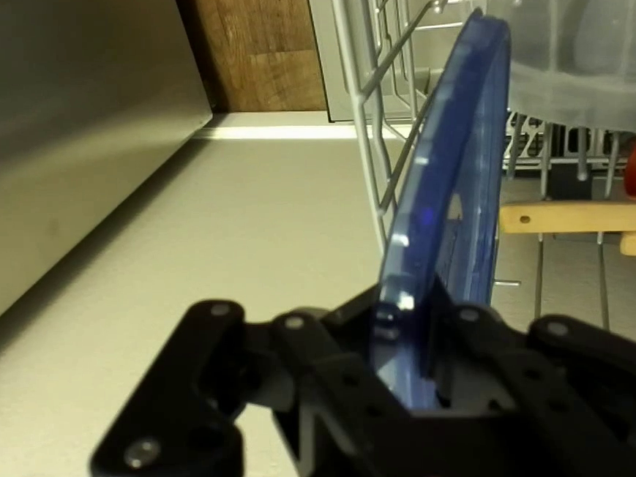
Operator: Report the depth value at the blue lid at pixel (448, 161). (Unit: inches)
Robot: 5.9 inches
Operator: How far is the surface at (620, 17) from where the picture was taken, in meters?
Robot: 0.250 meters
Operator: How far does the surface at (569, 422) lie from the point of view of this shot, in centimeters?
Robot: 8.5 centimeters
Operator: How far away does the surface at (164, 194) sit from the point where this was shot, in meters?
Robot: 0.876 meters
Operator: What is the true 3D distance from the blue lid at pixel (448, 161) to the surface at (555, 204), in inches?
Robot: 10.5 inches
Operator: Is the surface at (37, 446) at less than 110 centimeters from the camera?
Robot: yes
